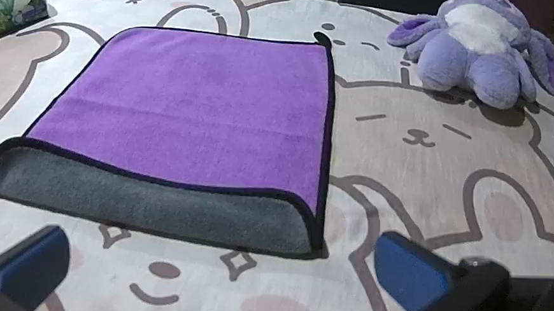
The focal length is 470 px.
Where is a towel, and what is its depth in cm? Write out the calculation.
Position in the image: (191, 112)
Edges: (27, 129), (331, 147)
Span in the image = √((331 - 27)² + (147 - 129)²) = 305 px
Physical span ≈ 30.8 cm
Distance from the camera = focal length · physical span / span in the image = 470 · 30.8 / 305 = 47.5 cm
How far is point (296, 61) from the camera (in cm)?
57.7
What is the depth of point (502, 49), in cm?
50.5
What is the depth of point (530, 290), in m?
0.078
